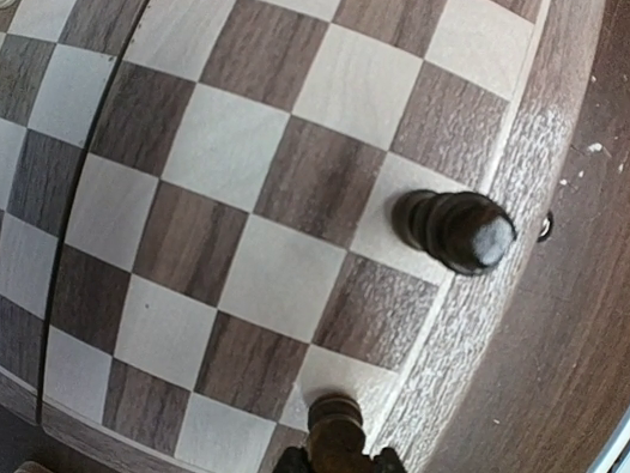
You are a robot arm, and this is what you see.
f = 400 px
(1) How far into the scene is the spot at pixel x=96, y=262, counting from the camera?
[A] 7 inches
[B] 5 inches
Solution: B
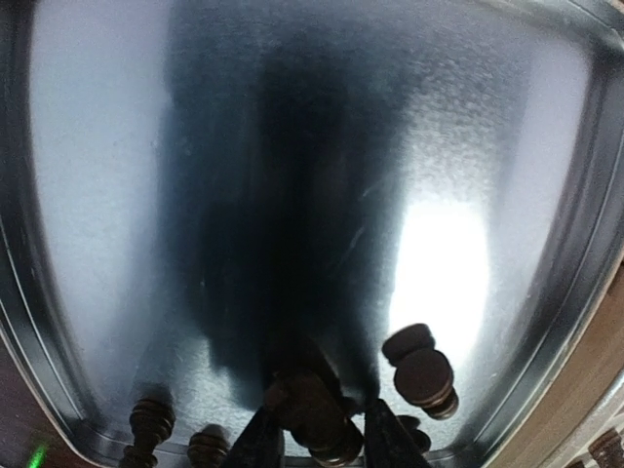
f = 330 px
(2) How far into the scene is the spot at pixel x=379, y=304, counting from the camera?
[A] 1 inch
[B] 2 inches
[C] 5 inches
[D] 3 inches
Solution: D
